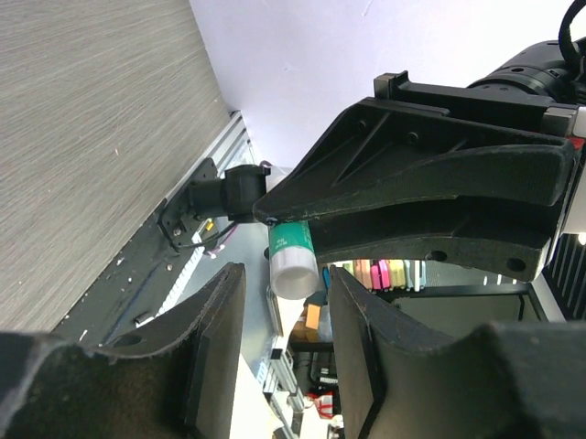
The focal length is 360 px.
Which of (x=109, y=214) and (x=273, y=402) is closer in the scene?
(x=109, y=214)

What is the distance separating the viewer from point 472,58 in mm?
662

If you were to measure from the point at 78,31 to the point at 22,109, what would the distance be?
0.435ft

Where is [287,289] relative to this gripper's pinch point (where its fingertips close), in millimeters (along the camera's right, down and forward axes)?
(1, 9, -4)

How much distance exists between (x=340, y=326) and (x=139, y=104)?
0.497m

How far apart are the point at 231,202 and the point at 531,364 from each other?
1.728 ft

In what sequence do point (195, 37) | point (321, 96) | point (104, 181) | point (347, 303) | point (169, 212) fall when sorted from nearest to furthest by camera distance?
point (347, 303) < point (104, 181) < point (169, 212) < point (195, 37) < point (321, 96)

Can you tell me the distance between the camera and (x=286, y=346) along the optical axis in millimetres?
911

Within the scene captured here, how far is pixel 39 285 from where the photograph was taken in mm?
339

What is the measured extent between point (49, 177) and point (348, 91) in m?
0.576

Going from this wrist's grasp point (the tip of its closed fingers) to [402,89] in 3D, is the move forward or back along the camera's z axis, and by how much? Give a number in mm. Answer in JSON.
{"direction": "forward", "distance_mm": 29}

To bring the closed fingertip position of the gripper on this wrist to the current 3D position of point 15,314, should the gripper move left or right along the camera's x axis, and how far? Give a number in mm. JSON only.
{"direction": "left", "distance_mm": 245}

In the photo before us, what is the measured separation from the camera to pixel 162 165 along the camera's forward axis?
1.765 ft

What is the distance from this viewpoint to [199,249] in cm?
61.1

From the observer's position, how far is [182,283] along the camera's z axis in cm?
55.9

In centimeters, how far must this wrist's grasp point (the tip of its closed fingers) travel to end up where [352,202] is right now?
3.9

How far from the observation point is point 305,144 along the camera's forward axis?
33.28 inches

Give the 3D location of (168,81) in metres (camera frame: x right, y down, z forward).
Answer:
(-0.201, -0.223, 0.570)

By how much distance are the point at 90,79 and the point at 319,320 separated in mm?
3222

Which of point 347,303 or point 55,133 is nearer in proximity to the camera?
point 347,303

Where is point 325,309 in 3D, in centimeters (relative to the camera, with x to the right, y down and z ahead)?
(31.0, 86.3, 351.7)

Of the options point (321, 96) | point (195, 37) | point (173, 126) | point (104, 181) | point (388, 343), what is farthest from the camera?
point (321, 96)

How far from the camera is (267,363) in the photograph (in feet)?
2.787

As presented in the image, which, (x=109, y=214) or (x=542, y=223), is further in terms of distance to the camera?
(x=109, y=214)

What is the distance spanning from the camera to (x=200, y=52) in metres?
0.677

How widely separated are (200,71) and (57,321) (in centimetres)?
50.3

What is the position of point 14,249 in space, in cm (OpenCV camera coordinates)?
(-25.2, 2.5, 32.0)
